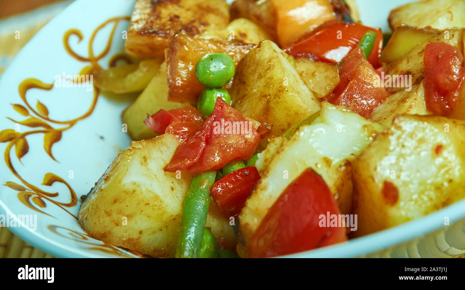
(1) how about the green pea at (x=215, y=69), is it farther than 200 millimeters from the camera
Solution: nope
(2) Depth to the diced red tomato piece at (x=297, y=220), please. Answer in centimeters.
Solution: around 10.0 centimeters
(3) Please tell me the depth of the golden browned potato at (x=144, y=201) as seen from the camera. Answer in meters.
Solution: around 0.117 meters
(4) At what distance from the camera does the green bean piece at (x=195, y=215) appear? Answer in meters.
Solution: around 0.116 meters
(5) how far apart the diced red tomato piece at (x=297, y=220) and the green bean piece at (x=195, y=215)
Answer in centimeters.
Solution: around 2.6 centimeters
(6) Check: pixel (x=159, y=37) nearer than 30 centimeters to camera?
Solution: yep
